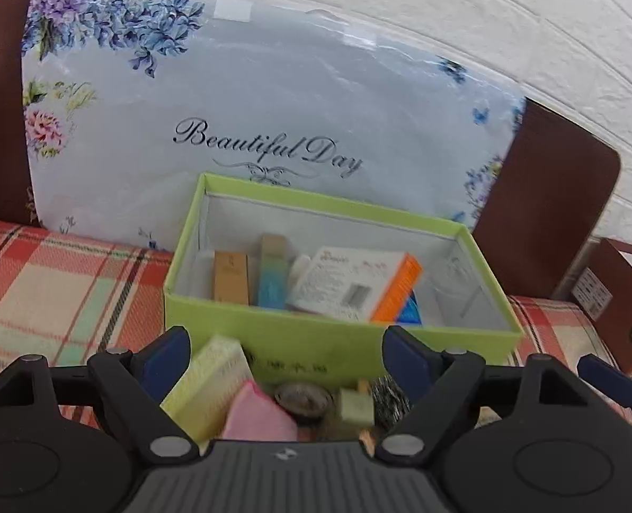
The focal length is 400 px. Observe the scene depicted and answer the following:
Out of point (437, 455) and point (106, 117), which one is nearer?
point (437, 455)

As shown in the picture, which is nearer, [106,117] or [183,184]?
[106,117]

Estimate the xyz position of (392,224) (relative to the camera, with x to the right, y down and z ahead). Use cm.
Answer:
(7.7, -3.1, 39.1)

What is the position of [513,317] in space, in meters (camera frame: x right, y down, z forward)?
(0.166, 0.052, 0.298)

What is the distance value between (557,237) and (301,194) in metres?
0.343

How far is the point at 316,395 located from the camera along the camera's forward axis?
280 mm

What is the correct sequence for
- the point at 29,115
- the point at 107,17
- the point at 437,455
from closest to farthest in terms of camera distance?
the point at 437,455
the point at 107,17
the point at 29,115

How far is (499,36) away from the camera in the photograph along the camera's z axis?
0.311 meters

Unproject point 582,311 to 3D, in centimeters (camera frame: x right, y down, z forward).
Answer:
(40.8, 8.8, 49.5)

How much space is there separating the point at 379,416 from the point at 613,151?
428mm

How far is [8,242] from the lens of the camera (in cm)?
31.6

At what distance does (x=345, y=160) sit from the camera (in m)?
0.351

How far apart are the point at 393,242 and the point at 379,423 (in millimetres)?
200

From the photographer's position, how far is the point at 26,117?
0.904 feet

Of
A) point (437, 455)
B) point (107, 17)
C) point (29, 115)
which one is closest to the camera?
point (437, 455)

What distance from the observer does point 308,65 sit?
0.969 ft

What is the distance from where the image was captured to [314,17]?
0.278m

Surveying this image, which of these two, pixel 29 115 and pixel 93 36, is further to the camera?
pixel 29 115

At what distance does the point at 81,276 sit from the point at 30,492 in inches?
12.95

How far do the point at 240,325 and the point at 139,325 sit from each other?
0.113 m

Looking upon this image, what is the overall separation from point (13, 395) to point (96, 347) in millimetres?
225

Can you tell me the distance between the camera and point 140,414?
68 millimetres

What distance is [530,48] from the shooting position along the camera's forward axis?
318 millimetres
